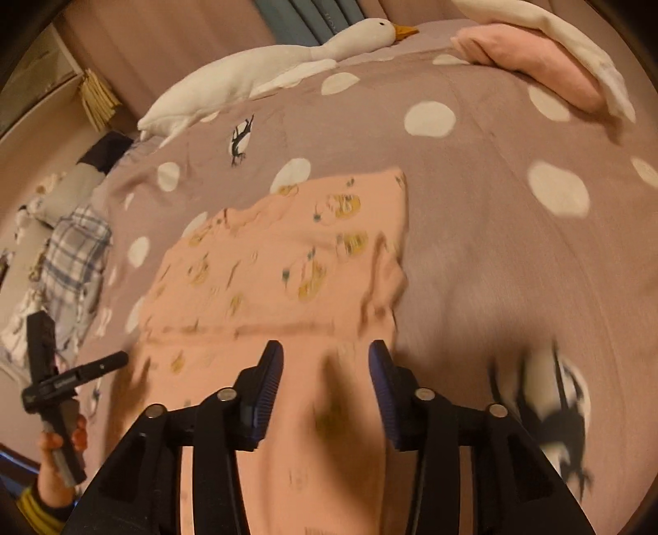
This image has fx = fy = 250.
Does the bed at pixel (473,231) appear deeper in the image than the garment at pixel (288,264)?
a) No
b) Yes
a) No
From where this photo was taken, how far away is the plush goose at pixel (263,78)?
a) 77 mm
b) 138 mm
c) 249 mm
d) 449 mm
d) 449 mm
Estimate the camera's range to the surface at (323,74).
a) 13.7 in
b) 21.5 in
a) 13.7 in
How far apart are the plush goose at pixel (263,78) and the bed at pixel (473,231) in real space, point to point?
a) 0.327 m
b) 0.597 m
b) 0.597 m
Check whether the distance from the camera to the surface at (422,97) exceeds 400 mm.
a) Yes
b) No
b) No
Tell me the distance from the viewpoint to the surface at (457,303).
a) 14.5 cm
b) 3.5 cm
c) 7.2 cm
a) 14.5 cm
